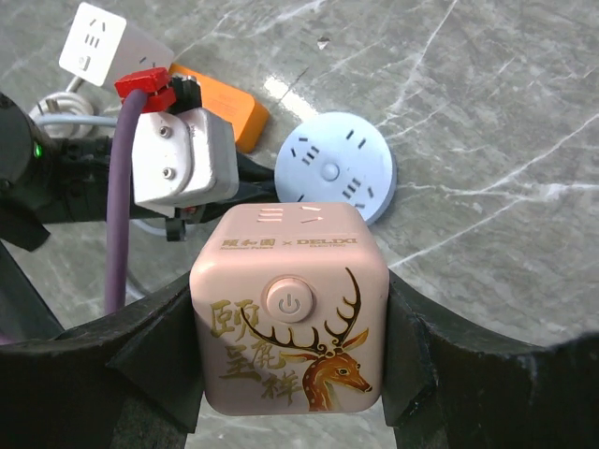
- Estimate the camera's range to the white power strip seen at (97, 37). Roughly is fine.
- about 30 centimetres
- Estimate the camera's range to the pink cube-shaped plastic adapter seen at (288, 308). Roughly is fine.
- about 10 centimetres
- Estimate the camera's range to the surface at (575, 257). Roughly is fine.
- about 28 centimetres
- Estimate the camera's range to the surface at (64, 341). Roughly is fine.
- about 7 centimetres
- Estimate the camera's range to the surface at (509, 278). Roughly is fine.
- about 29 centimetres
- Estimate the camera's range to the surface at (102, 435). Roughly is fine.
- about 7 centimetres
